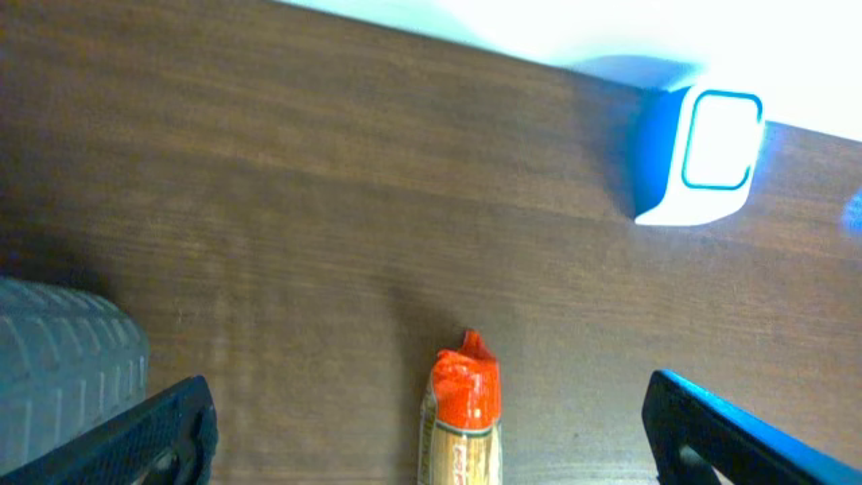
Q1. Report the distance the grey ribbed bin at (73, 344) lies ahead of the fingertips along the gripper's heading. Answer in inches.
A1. 4.4 inches.

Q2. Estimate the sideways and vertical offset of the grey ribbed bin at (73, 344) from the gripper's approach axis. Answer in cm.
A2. 19.2 centimeters to the left and 7.8 centimeters down.

